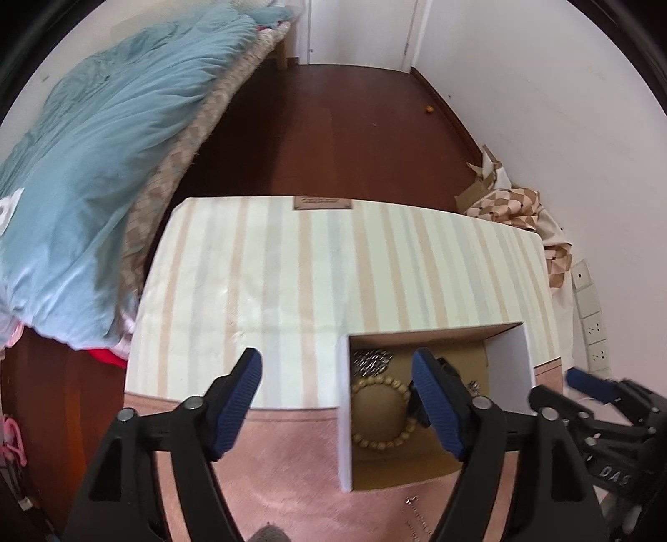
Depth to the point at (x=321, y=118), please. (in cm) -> The camera is 114.4 centimetres from the point at (x=321, y=118).
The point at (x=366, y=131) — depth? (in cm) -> Depth: 111.9 centimetres.
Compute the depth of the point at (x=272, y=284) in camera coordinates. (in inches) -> Depth: 10.6 inches.
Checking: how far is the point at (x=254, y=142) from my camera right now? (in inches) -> Depth: 40.5 inches.
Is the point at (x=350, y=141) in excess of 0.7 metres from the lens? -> Yes
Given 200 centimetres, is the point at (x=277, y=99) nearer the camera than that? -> Yes
